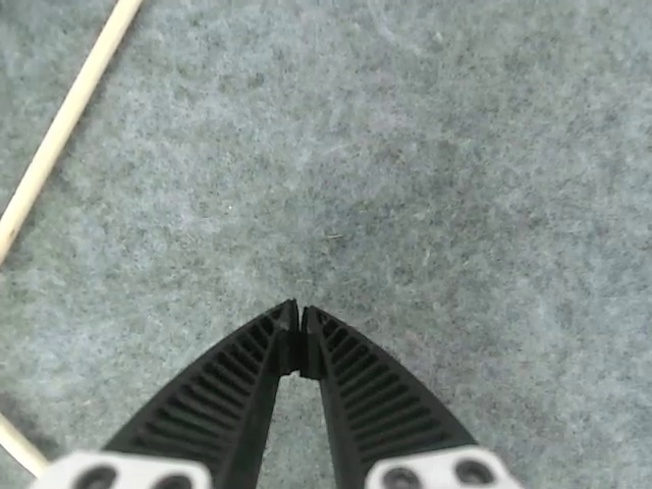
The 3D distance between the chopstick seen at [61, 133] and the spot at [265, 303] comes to 8.6 centimeters.
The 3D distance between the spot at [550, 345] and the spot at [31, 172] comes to 18.0 centimeters.
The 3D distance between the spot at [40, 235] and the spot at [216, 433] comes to 10.6 centimeters.
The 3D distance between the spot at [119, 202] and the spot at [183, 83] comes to 4.5 centimeters.
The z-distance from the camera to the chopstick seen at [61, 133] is 15.1 centimeters.
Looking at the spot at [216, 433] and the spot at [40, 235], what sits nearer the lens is the spot at [216, 433].
